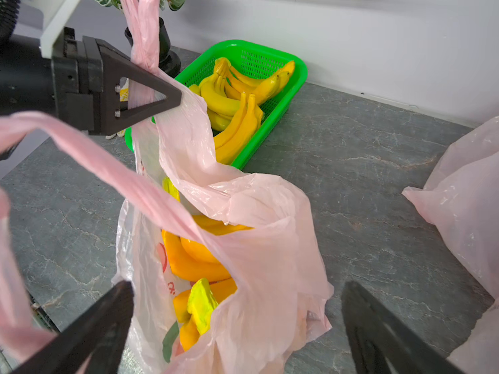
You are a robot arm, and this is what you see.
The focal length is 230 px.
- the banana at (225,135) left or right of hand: left
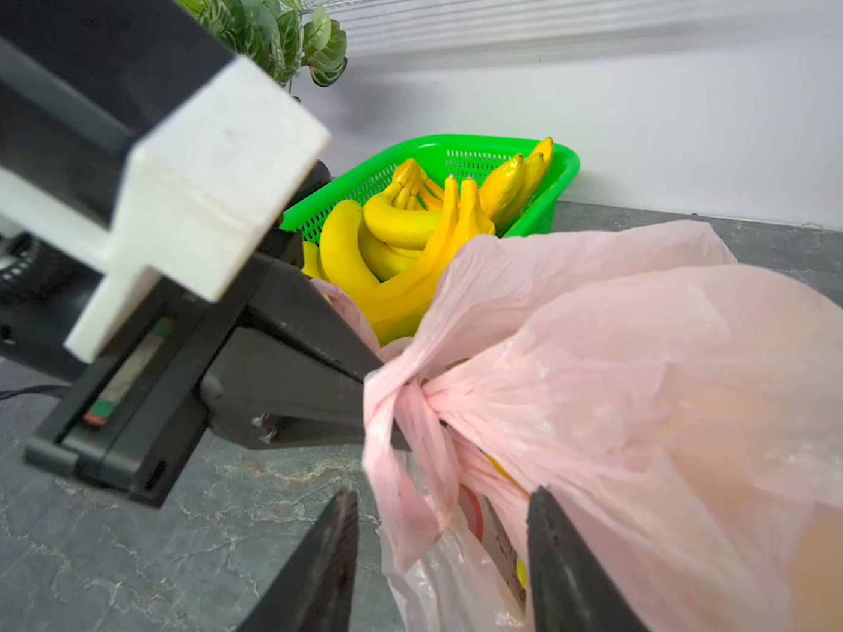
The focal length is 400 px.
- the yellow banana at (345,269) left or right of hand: left
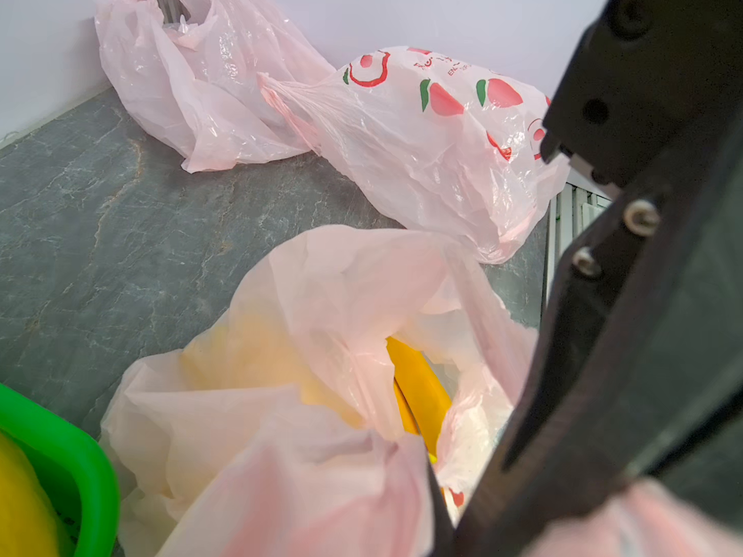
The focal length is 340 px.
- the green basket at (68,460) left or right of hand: left
